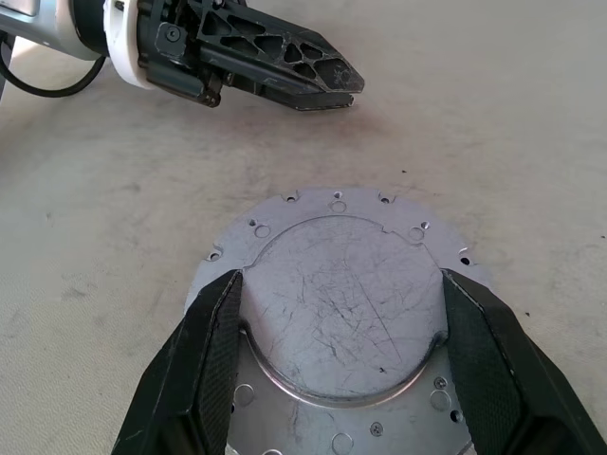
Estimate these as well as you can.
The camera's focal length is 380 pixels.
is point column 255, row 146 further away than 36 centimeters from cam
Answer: No
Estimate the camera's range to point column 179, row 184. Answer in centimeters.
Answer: I'd say 18.0 centimeters.
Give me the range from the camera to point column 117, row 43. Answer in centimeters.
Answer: About 15.3 centimeters.
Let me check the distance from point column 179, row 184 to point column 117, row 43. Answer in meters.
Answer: I'd say 0.064 meters.
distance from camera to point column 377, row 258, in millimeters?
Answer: I'd say 110 millimeters.
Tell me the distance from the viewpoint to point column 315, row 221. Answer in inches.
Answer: The camera is 4.7 inches from point column 315, row 221.
